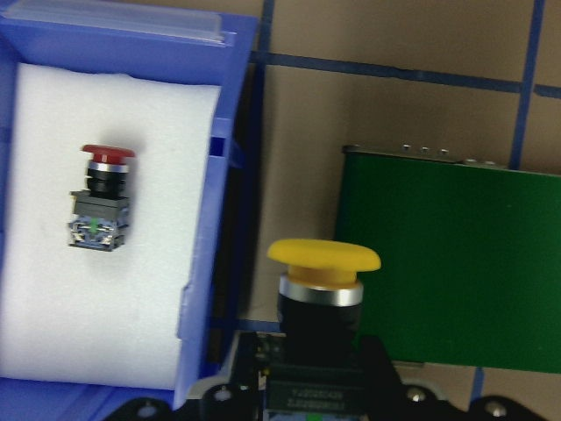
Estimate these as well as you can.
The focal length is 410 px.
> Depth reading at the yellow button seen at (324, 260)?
139 mm
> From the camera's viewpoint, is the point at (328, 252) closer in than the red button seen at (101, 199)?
Yes
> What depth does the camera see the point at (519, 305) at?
313 mm
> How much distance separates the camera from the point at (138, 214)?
333 mm
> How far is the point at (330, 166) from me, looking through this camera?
366 mm
